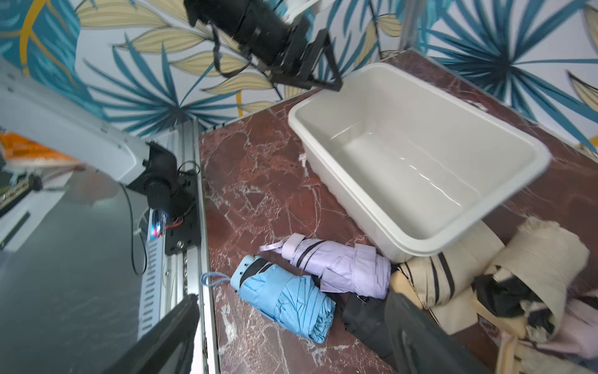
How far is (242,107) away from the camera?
0.70 m

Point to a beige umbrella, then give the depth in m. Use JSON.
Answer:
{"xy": [437, 275], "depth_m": 0.289}

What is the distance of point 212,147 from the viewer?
1.927ft

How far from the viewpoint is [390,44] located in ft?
2.33

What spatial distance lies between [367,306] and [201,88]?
2.127 feet

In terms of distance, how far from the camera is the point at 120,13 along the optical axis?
1.499 ft

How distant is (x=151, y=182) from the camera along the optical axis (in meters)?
0.36

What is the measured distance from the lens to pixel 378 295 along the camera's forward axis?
276 mm

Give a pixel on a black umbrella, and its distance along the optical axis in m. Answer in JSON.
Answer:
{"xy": [362, 317], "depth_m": 0.278}

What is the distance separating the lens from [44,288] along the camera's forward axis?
1.423 ft

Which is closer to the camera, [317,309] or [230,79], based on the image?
[317,309]

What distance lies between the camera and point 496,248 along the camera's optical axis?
0.949 ft

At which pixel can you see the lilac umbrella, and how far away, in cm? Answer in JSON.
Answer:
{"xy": [339, 265], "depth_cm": 30.1}

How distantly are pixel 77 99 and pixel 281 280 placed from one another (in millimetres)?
677

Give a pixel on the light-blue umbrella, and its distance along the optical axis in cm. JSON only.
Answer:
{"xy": [274, 292], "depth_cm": 30.7}

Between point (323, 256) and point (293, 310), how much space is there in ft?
0.27

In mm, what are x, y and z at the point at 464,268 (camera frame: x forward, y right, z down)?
(285, 233, 107)

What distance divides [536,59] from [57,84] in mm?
1070

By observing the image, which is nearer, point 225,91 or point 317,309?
point 317,309

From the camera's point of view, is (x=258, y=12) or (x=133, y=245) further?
(x=133, y=245)

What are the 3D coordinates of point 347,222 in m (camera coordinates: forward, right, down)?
(0.395, 0.101, 0.067)
